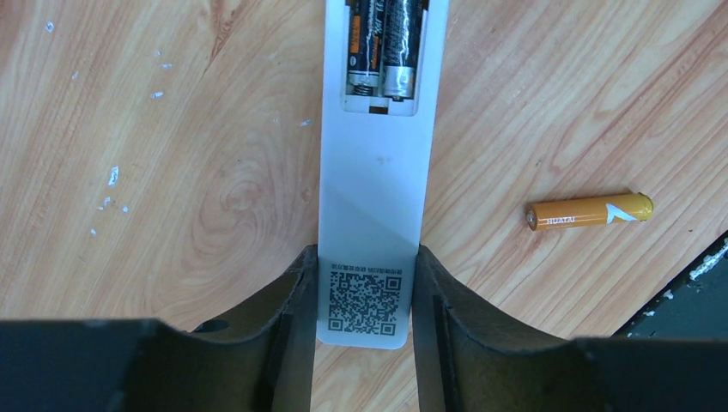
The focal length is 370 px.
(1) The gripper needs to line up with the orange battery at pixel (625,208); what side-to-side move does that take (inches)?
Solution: 3.7 inches right
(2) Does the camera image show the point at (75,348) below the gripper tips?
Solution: yes
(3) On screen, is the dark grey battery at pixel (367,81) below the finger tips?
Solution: no
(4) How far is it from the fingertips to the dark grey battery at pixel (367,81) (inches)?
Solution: 2.6 inches
